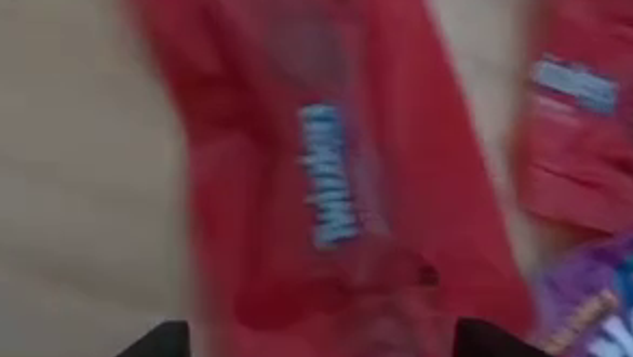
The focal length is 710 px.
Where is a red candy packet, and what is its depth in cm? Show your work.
Location: (346, 219)
Endpoints: (188, 178), (463, 103)
Size in the image = √((463 - 188)² + (178 - 103)²) = 285 px
Actual size ≈ 5.5 cm
Distance from the camera = focal length · actual size / size in the image = 710 · 5.5 / 285 = 13.7 cm
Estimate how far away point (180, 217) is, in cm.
12.6
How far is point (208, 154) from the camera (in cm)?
12.8
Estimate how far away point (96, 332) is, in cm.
11.9
